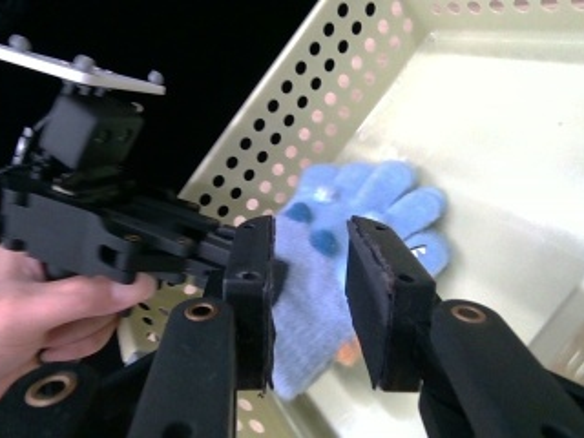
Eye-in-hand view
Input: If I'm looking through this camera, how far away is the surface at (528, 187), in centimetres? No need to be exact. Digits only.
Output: 20
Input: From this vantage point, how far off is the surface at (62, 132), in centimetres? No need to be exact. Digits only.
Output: 17
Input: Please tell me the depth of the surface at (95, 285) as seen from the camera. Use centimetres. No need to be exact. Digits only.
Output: 17
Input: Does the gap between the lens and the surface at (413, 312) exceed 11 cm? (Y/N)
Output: N
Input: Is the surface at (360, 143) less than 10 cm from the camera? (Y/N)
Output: N
